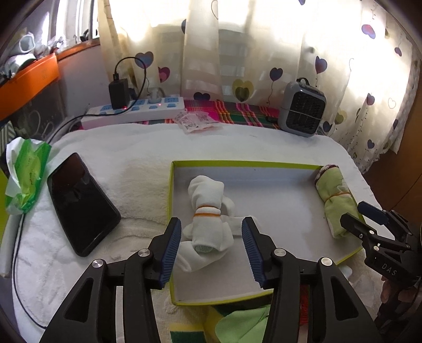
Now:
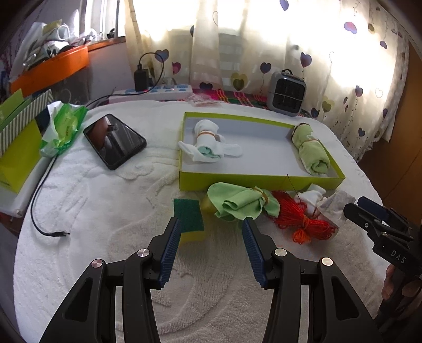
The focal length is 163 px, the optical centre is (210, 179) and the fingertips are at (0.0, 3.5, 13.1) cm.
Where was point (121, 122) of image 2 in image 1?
[89, 172]
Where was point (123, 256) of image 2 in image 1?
out of view
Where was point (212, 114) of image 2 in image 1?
[214, 162]
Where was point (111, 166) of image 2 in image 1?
[81, 252]
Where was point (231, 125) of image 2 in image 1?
[242, 173]
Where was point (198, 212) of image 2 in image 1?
out of view
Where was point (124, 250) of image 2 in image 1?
out of view
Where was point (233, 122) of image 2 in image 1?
[244, 170]
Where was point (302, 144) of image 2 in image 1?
[331, 198]
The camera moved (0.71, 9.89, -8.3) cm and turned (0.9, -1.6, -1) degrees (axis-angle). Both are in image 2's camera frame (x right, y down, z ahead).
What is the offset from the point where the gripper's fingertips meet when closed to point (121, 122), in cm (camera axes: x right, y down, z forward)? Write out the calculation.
Match in image 1: (89, 172)
Lens distortion: too large to triangulate
Depth by eye ≈ 26.5 cm
Right of the camera ≈ -17.0 cm
Down from the camera ≈ -10.8 cm
Offset = (right, down, depth) - fingertips = (-17.0, -10.8, 26.5) - (0.0, 3.5, 13.1) = (-17.0, -14.3, 13.4) cm
Would the fingertips close on that exact spot? no
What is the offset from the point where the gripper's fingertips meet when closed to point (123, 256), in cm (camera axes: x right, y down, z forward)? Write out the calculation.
Match in image 1: out of view, so can't triangulate
Depth by eye ≈ 13.7 cm
Right of the camera ≈ -9.0 cm
Down from the camera ≈ 8.0 cm
Offset = (right, down, depth) - fingertips = (-9.0, 8.0, 13.7) - (0.0, 3.5, 13.1) = (-9.0, 4.5, 0.6) cm
Would the fingertips close on that exact spot? no
